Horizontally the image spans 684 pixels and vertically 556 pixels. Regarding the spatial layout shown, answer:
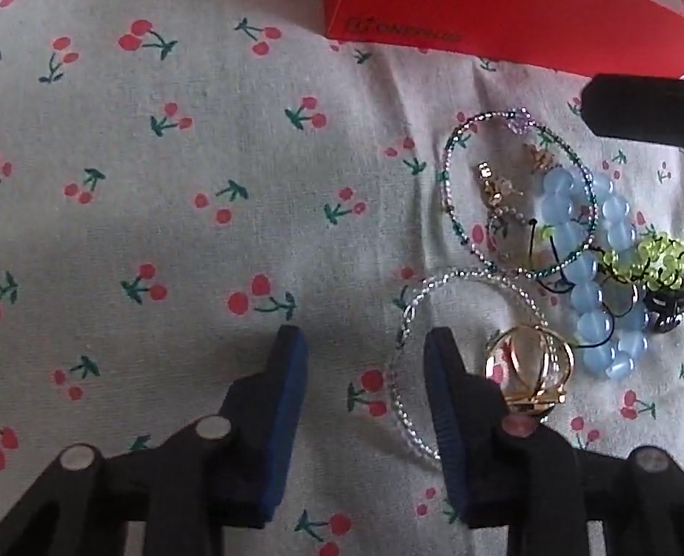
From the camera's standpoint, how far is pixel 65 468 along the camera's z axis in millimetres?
67

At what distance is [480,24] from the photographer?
132 mm

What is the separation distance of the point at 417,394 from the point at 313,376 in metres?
0.030

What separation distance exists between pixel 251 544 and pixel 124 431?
45 millimetres

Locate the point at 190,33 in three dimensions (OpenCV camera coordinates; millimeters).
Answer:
(-48, -74, 120)

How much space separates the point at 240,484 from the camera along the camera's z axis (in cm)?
7.2

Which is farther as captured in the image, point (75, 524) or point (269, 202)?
point (269, 202)

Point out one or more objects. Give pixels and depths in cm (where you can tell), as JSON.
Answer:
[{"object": "red box", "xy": [499, 7], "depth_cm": 12.3}, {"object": "clear bead bracelet", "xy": [417, 299]}, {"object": "green-purple bead bracelet", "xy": [471, 131]}, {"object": "blue bead bracelet", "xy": [590, 266]}, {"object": "lime bead charm", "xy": [660, 260], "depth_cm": 14.6}]

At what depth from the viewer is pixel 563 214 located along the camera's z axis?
14.5 centimetres

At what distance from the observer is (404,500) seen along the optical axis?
0.380ft

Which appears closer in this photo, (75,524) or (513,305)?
(75,524)

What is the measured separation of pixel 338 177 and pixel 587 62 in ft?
0.402

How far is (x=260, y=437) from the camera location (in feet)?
0.264

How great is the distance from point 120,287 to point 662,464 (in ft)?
0.423

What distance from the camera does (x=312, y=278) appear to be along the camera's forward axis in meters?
0.123

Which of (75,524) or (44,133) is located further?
(44,133)

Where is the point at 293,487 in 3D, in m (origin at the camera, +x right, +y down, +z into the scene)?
(-0.013, 0.056, 0.112)

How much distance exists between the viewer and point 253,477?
7.3 centimetres
